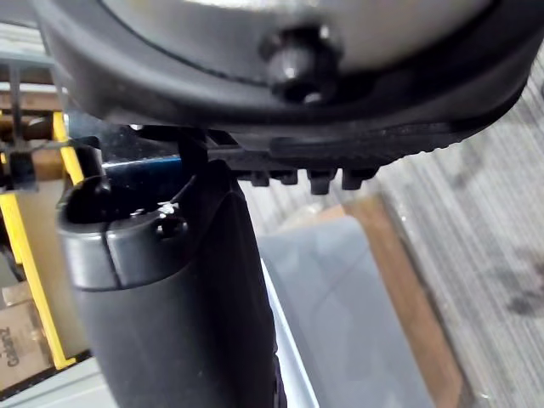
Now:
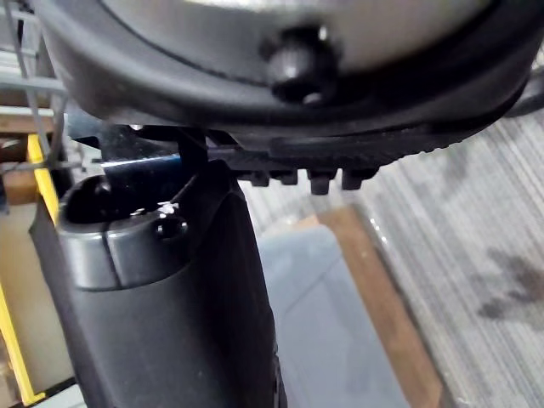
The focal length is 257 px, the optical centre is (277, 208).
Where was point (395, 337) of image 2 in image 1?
[417, 329]
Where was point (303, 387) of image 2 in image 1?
[329, 378]
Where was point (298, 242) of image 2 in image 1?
[326, 233]
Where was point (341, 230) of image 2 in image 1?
[367, 221]
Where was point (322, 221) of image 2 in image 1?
[348, 211]
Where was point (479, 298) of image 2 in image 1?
[510, 296]
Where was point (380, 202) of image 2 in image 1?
[408, 193]
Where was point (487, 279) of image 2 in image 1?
[520, 276]
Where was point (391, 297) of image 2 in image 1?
[415, 289]
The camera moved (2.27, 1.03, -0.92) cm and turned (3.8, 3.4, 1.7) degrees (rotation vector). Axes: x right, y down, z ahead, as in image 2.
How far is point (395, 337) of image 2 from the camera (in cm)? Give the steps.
In image 1: (417, 329)
Lens distortion: small
Without the rotation = (417, 329) rotated by (-3.8, -3.4, -1.7) degrees = (406, 342)
Disparity in x = 406 - 395 = 11 px
Pixels from centre = 406 - 277 = 129 px
Depth = (focal length × move right - pixels from centre × move ahead) / disparity = (257 × 2.27 - 129 × (-0.92)) / 11 = (583.39 - (-118.68)) / 11 = 702.07 / 11 = 63.8 cm
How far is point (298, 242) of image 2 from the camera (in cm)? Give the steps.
In image 1: (326, 233)
Lens distortion: small
Without the rotation = (326, 233) rotated by (-3.8, -3.4, -1.7) degrees = (312, 249)
Disparity in x = 312 - 298 = 14 px
Pixels from centre = 312 - 277 = 35 px
Depth = (focal length × move right - pixels from centre × move ahead) / disparity = (257 × 2.27 - 35 × (-0.92)) / 14 = (583.39 - (-32.2)) / 14 = 615.59 / 14 = 44.0 cm
